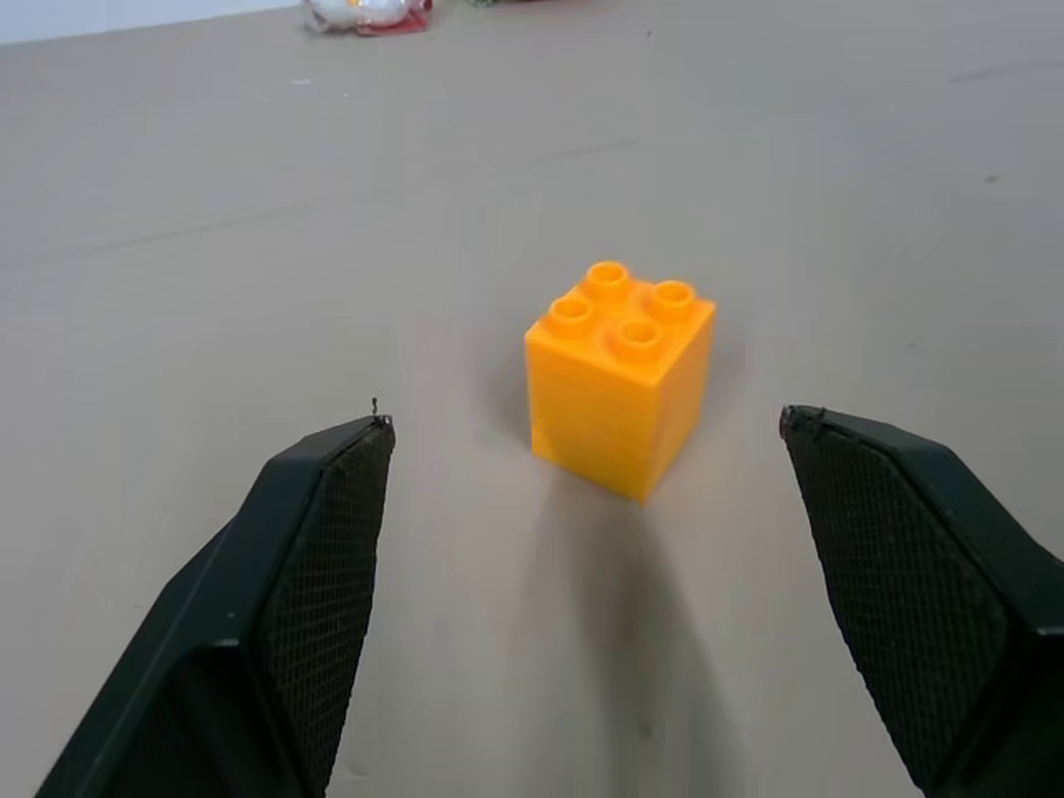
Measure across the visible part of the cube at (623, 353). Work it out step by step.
Physical size ≈ 4.9 cm
Endpoints: (568, 469), (657, 283)
Size in pixels = sqrt((657 - 568)^2 + (469 - 283)^2) = 206 px
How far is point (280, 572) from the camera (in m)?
0.062
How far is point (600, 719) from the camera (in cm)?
11.9
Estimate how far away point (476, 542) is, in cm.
14.9
